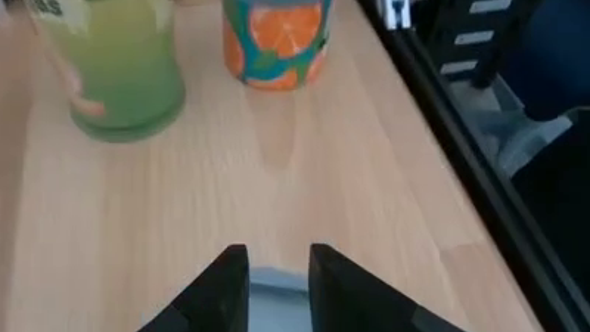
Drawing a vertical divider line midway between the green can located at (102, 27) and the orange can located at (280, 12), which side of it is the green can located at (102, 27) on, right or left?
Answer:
left
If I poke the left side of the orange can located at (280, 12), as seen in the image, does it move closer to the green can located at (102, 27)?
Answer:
no
